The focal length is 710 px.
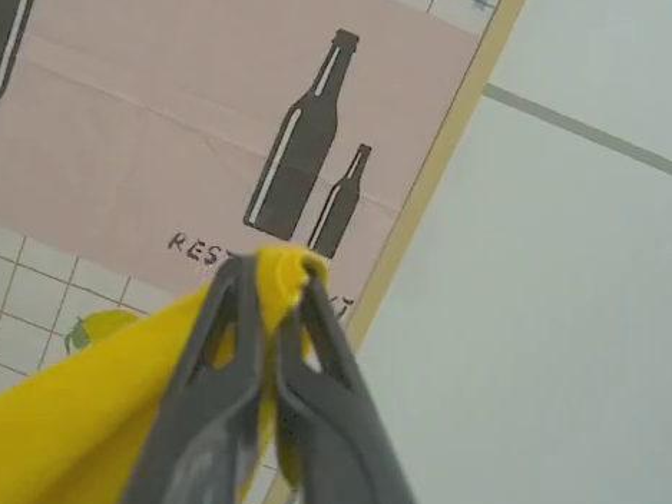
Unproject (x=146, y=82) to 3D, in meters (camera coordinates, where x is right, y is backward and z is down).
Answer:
(-0.153, -0.558, -0.139)

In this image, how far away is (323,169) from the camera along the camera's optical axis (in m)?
0.59

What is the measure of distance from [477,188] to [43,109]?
45.7 centimetres

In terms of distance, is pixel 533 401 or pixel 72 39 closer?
pixel 72 39

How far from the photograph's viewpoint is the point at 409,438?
2.844 ft

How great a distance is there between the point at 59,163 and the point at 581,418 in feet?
2.15

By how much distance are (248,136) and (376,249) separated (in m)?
0.14

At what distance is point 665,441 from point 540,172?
36.5 cm

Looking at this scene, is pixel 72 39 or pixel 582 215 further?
pixel 582 215

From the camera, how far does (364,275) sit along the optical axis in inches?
24.35

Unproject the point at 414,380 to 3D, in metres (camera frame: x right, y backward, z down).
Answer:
(0.090, -0.845, 0.148)

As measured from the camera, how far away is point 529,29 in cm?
74.0

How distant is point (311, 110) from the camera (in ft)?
1.89

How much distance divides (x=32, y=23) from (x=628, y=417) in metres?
0.77

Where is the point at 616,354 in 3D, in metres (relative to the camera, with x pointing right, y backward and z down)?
(0.316, -0.855, 0.115)

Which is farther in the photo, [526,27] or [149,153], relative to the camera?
[526,27]

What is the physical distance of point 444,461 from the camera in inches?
34.61

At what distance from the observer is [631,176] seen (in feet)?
2.61

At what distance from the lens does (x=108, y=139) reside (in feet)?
1.87

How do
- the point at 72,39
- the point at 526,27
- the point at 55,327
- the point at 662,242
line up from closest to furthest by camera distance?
the point at 72,39
the point at 55,327
the point at 526,27
the point at 662,242

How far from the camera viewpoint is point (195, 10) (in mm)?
546

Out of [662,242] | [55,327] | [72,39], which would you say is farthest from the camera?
[662,242]

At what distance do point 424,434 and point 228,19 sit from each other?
544 mm
